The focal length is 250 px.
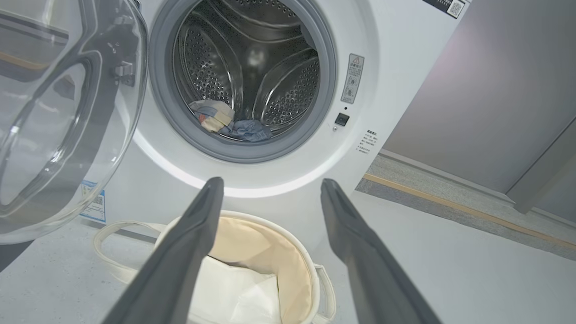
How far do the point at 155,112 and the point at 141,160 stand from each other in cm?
11.0

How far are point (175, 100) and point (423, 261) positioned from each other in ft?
3.479

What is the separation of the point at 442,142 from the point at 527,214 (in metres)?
0.736

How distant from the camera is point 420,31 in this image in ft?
1.237

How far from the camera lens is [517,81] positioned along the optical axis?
1.274 metres

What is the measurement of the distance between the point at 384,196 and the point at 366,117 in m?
0.974

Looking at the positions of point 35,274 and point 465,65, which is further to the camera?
point 465,65

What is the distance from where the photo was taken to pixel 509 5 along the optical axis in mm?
1097

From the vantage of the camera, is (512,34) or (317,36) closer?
(317,36)

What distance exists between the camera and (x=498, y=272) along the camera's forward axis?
3.607 feet

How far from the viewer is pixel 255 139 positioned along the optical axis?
1.816 ft

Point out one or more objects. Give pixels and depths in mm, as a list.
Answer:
- steel drum [281,88]: 741 mm
- clothes [224,120]: 547 mm
- grey gasket [160,84]: 430 mm

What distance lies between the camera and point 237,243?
22.36 inches

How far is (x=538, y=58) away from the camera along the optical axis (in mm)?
1203

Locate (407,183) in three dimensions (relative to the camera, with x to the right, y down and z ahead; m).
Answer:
(0.622, 0.112, 1.290)

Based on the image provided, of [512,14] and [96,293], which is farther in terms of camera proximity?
[512,14]

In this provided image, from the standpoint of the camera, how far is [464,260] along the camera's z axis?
1.084 metres

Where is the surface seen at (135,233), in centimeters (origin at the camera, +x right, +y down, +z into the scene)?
(-39.0, 18.2, 61.2)
